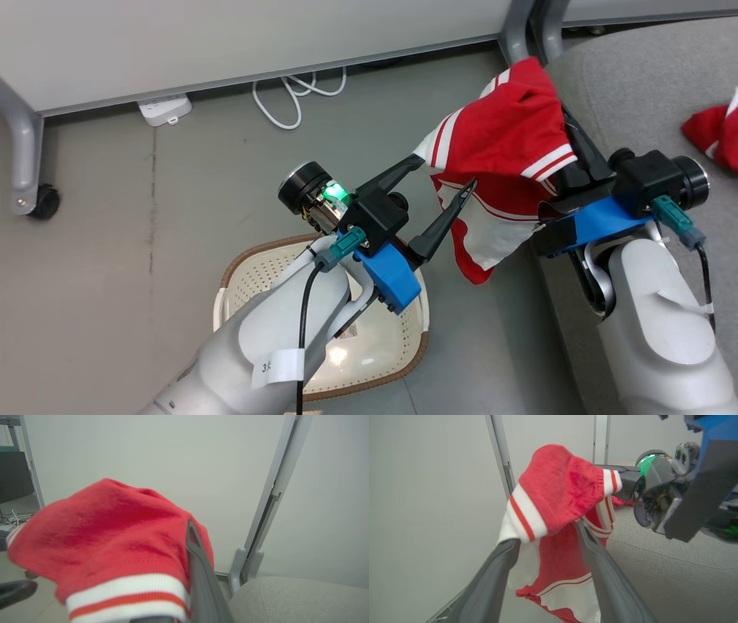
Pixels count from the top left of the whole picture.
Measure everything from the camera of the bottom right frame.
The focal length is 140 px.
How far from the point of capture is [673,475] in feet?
0.352

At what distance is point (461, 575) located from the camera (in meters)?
0.564

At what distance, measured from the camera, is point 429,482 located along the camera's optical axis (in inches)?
16.51

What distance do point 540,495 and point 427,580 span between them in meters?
0.613

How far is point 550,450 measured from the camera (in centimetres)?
11.4

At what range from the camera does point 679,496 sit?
0.096 meters

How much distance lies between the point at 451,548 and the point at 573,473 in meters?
0.580

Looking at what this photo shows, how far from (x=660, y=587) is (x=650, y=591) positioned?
0.027 m

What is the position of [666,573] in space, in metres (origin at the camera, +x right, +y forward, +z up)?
(0.246, 0.297, -0.129)

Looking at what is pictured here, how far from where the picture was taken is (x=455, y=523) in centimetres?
50.7

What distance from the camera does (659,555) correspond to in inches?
12.19

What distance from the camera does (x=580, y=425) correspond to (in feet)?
3.678

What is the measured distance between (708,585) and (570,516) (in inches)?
14.18

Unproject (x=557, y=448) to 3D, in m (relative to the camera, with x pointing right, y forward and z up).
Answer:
(0.003, 0.118, 0.056)

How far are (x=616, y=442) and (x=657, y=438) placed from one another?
339mm

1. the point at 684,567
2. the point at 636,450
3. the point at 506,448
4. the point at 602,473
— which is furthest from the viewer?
the point at 636,450

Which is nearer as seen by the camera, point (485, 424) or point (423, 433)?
point (423, 433)

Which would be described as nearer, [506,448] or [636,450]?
[506,448]

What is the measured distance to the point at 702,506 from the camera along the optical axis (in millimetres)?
86

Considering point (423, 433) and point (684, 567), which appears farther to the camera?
point (423, 433)

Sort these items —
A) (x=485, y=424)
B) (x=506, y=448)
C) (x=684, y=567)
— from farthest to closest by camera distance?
(x=506, y=448) → (x=485, y=424) → (x=684, y=567)

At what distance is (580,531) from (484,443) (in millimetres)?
599

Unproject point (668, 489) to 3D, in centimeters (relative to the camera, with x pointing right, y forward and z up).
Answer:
(8.9, 10.8, 2.0)
